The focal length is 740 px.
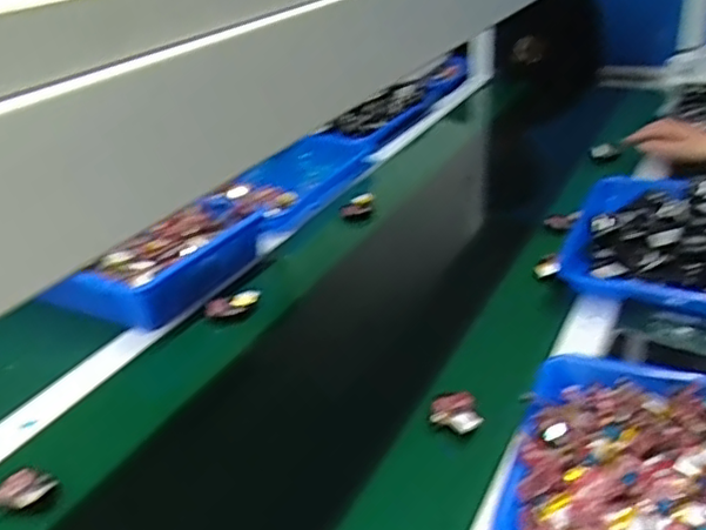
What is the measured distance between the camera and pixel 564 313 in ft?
2.734

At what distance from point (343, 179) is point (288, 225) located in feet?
0.655

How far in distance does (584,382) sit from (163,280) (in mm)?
440

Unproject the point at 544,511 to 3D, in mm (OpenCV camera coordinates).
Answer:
(137, 177, 534)

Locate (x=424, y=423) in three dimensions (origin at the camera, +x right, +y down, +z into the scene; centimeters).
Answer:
(6.3, 13.8, 65.0)

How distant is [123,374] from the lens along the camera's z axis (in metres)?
0.782

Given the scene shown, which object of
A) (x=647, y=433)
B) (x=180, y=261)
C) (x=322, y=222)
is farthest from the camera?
(x=322, y=222)

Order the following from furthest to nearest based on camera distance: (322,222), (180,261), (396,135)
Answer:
1. (396,135)
2. (322,222)
3. (180,261)

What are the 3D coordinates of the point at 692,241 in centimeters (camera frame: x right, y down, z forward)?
(37.5, -2.6, 82.3)

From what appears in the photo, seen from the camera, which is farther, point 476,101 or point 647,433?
point 476,101

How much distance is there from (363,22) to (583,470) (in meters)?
0.438

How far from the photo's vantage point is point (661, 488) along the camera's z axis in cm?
53.3

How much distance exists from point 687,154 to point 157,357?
80.7 centimetres

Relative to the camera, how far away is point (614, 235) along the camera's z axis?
0.893 metres

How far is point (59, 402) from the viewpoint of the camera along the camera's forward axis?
2.377 ft

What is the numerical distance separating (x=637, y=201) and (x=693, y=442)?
20.80 inches

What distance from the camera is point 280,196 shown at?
3.608 feet

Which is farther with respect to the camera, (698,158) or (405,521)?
(698,158)

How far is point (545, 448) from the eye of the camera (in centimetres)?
56.8

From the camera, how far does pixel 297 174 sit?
1249 mm

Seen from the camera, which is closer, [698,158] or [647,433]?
[647,433]

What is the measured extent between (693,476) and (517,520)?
134 mm

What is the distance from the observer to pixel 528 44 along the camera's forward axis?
6.050ft
